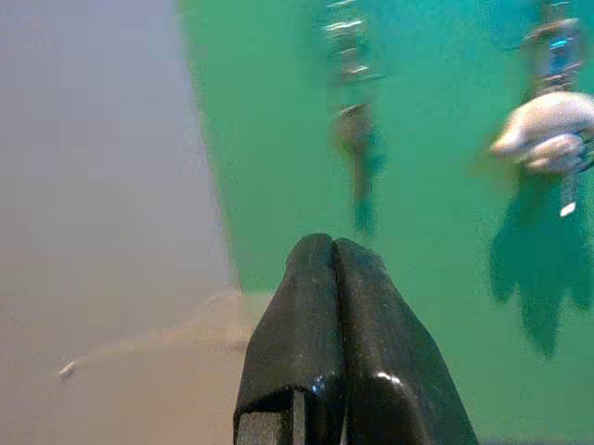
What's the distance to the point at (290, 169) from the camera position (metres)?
0.239 metres
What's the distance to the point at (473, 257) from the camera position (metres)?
0.244 metres
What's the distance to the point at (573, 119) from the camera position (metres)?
0.167 metres
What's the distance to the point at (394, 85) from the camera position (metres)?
0.213 metres
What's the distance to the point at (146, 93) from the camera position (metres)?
0.239 metres
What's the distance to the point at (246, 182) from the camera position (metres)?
0.247 metres
